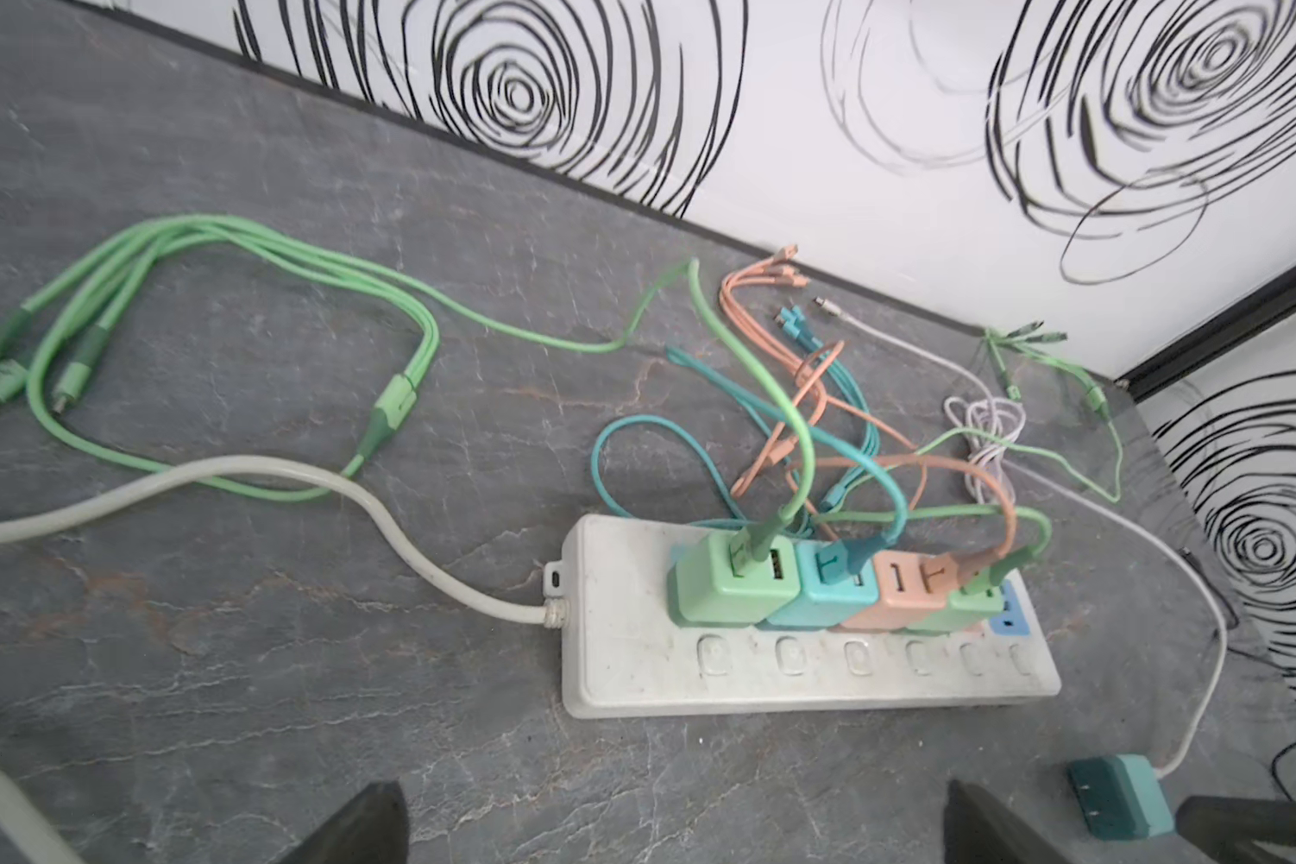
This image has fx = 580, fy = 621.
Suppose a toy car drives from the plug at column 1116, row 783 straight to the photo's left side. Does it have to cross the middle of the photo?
yes
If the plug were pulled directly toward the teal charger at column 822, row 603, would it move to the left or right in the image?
left
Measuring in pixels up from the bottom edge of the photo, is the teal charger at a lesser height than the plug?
no
